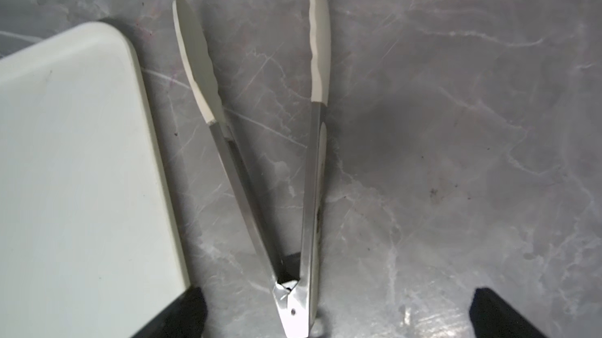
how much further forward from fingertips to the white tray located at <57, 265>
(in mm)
83 mm.
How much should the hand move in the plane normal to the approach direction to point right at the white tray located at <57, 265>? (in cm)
20.4 cm to the left / 7.6 cm down.
